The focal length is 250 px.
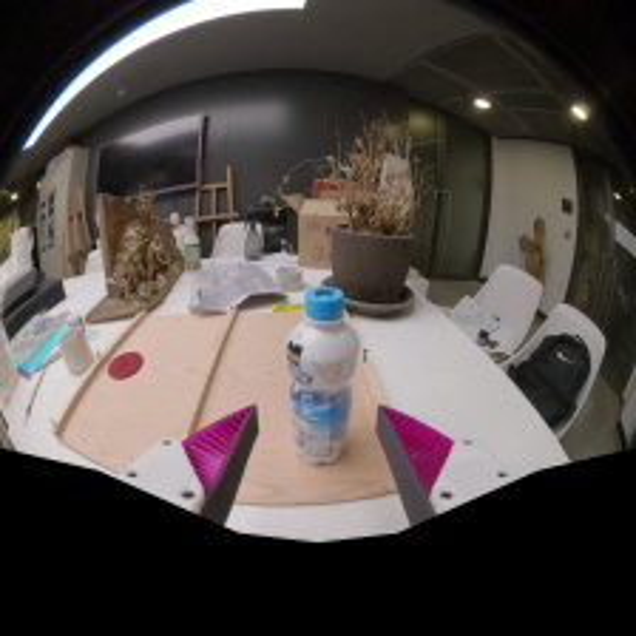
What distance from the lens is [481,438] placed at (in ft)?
0.899

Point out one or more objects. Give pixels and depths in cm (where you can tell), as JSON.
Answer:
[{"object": "long curved light strip", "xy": [143, 41]}, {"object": "dark wall", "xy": [256, 129], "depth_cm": 196.8}, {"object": "water bottle", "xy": [322, 379]}, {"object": "pale tabletop", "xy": [455, 356], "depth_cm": 46.7}]

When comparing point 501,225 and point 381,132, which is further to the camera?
point 501,225

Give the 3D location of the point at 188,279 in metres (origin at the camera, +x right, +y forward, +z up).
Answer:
(-0.497, 0.844, 0.141)

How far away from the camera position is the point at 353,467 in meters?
0.256

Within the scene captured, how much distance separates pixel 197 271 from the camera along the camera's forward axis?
890mm

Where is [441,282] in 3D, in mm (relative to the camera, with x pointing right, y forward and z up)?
(1775, 3286, 497)

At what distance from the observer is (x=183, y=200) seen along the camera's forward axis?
213.7cm

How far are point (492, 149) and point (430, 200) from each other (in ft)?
5.926

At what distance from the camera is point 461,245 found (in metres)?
3.183

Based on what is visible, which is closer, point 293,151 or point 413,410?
point 413,410

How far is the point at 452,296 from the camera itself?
2818 millimetres

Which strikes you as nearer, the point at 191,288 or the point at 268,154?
the point at 191,288

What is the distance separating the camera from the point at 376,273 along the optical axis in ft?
1.921

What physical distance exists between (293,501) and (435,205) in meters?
3.546

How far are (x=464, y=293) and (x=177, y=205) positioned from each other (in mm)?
3670

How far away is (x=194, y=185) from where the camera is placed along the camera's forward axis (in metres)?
2.025

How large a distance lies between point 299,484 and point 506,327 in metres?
1.318
